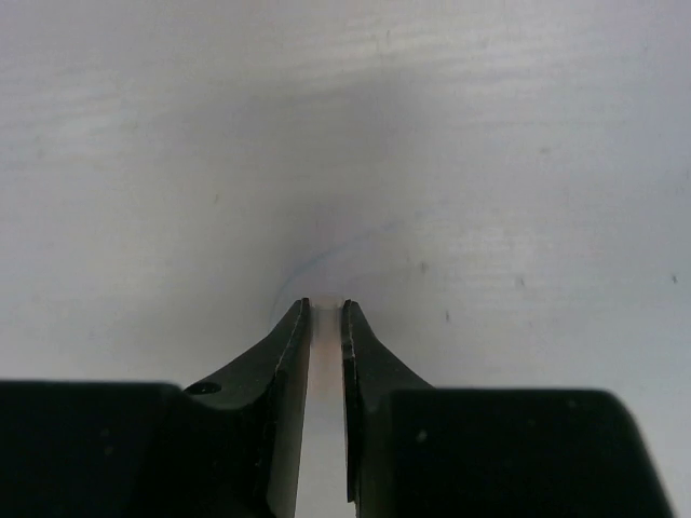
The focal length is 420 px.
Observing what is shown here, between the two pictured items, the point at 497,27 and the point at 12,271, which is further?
the point at 12,271

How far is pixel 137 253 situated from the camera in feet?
0.525

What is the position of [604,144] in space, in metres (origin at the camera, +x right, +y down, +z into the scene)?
(0.084, -0.040, 0.136)

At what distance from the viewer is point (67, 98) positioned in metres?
0.143

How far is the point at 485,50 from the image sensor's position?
129mm

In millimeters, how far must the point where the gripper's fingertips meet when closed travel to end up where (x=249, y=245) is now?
38

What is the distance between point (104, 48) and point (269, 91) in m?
0.056

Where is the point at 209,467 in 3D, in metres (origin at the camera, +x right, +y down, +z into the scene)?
(-0.015, 0.023, 0.047)

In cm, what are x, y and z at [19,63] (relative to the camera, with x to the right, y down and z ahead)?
(-10.9, -6.8, 14.0)

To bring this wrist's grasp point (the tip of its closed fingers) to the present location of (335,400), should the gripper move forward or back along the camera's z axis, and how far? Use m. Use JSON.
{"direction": "forward", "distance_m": 0.026}

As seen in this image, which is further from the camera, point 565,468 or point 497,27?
point 497,27

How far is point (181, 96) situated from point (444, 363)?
0.136 meters

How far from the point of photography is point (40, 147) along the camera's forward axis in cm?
14.9

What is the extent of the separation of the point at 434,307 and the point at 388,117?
70mm

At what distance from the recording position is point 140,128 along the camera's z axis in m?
0.145

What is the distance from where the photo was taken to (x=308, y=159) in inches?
5.68

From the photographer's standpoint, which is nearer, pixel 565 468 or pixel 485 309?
pixel 565 468

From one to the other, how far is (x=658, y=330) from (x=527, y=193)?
75 mm

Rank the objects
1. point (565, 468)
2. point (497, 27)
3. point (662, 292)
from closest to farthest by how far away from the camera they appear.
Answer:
1. point (565, 468)
2. point (497, 27)
3. point (662, 292)

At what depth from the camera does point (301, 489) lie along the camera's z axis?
194mm

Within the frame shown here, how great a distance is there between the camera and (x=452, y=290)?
0.513 ft

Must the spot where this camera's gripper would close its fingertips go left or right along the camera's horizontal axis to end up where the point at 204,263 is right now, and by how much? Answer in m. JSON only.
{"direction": "left", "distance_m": 0.047}

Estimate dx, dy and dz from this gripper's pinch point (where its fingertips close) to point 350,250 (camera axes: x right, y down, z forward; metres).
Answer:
(0.008, -0.022, 0.005)

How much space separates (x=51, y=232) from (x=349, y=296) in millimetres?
116

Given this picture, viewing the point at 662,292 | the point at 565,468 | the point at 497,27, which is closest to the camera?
the point at 565,468

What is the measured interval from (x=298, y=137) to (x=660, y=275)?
5.38 inches

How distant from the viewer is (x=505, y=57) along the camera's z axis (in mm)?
130
